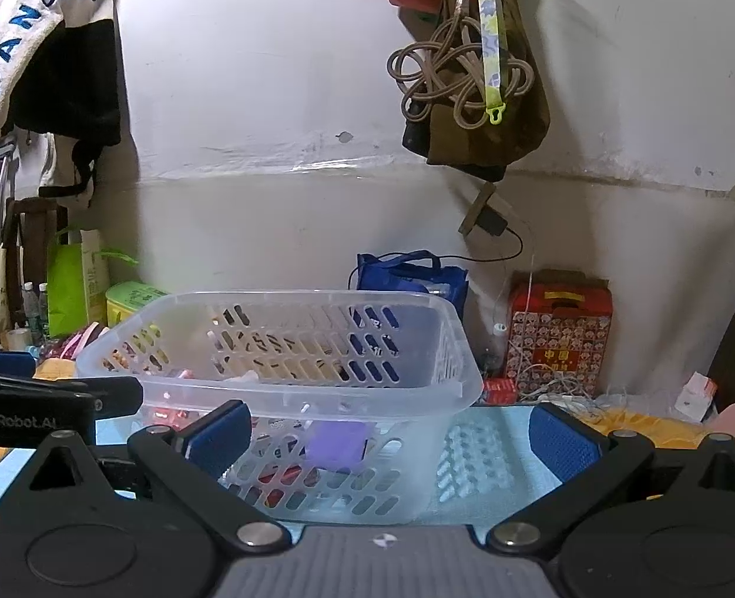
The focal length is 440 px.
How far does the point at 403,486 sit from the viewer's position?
0.276 meters

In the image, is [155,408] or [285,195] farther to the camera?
[285,195]

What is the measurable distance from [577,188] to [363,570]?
1046 mm

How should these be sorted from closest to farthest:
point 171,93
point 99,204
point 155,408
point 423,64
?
point 155,408 < point 423,64 < point 171,93 < point 99,204

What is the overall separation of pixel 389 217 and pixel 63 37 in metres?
1.025

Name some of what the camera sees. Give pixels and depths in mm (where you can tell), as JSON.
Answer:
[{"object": "basket", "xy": [444, 356]}, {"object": "red printed box", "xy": [559, 329], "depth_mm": 986}, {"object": "blue bag", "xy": [415, 276], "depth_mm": 988}, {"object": "purple block", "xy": [338, 441], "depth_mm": 259}]

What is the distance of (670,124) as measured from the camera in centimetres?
82.6

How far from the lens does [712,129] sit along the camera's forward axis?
0.798m

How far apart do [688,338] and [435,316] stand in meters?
1.010

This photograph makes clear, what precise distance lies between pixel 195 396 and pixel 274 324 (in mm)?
180

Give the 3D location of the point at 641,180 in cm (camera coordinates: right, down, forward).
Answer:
(66.2, -29.1, 88.5)

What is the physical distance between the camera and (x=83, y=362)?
0.863 feet

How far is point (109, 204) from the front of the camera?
1.138 m

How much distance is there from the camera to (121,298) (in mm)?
1081

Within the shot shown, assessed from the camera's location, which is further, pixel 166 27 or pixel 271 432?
pixel 166 27

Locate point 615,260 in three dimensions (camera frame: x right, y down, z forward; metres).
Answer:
(0.610, -0.096, 0.956)

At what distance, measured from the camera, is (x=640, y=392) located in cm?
104.3

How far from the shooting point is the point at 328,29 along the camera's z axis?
0.916 m
